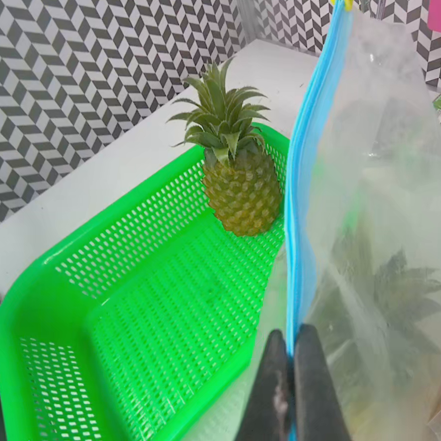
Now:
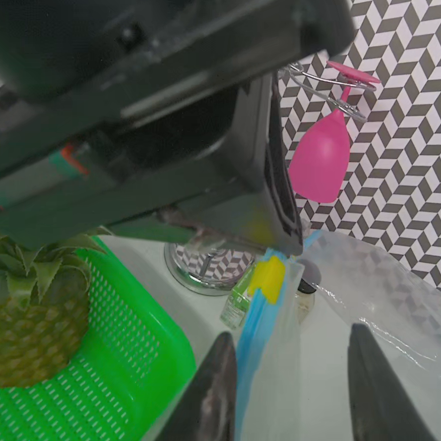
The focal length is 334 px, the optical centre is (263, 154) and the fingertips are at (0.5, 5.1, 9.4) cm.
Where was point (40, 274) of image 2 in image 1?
[229, 141]
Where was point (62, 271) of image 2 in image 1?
[244, 140]
